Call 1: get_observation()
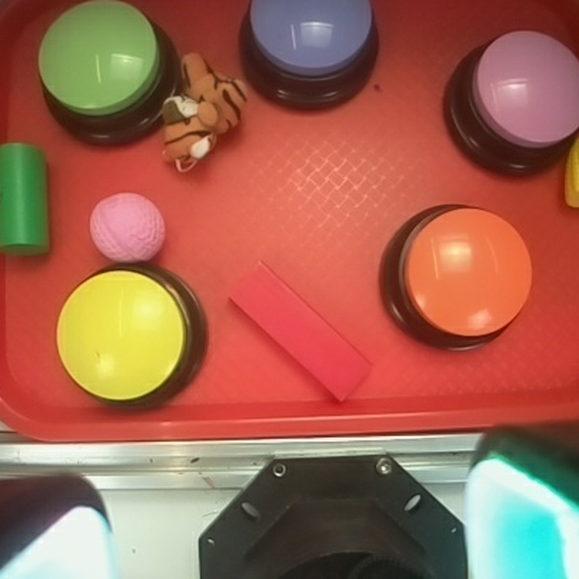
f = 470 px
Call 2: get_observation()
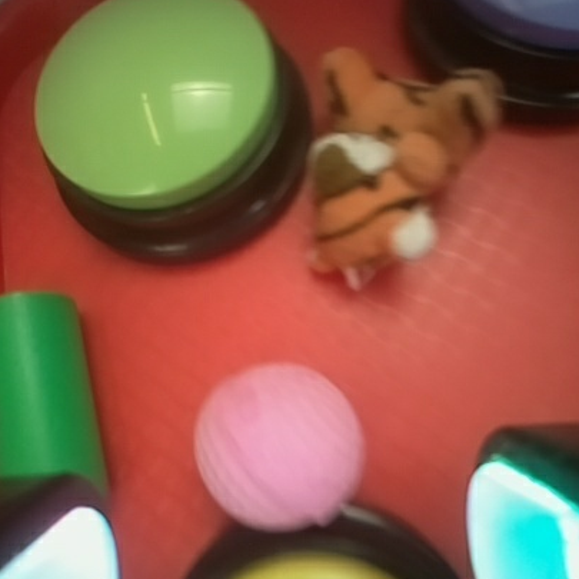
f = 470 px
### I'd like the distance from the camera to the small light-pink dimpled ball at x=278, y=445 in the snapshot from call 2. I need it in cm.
10.7 cm.

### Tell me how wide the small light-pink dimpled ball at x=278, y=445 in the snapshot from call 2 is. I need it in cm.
4.1 cm.

